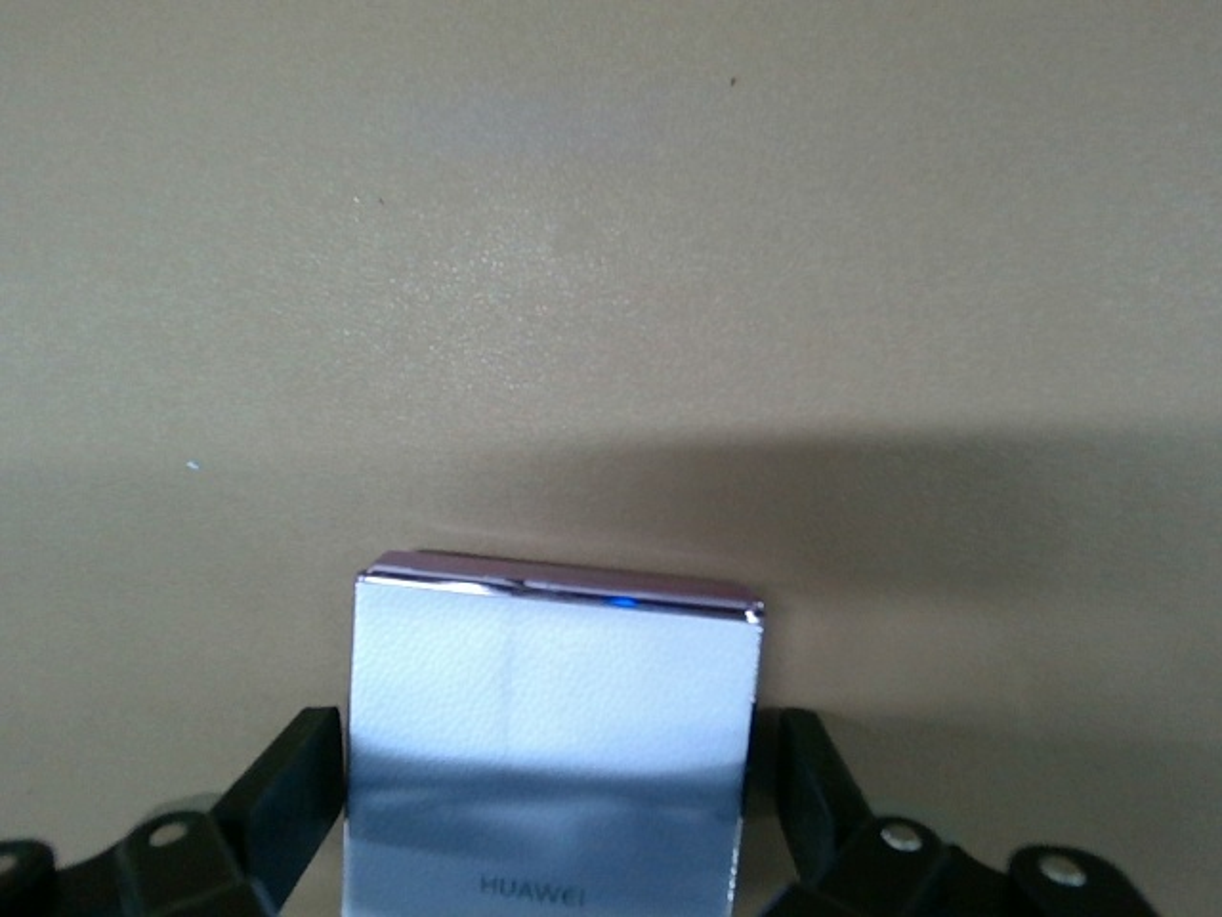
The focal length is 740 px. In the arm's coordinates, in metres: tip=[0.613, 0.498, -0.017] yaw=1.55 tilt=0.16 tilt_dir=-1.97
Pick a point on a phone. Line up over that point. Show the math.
Phone: at (548, 717)
Going straight down, the gripper lands at: (567, 730)
Error right in the picture ≈ 0.004 m
Error up in the picture ≈ 0.016 m
Picture right, in the arm's axes = (cos(yaw), sin(yaw)) = (cos(1.55), sin(1.55)) = (0.021, 1.000)
Picture up, in the arm's axes = (-sin(yaw), cos(yaw)) = (-1.000, 0.021)
Move = error right · picture right + error up · picture up = 0.004 · (0.021, 1.000) + 0.016 · (-1.000, 0.021) = (-0.016, 0.004) m
Target = tip + move = (0.613, 0.498) + (-0.016, 0.004) = (0.597, 0.502) m
Distance to move = √((-0.016)² + 0.004²) = 0.016 m
Lined up before the move (within 0.02 m)? 0.016 < 0.02, so yes
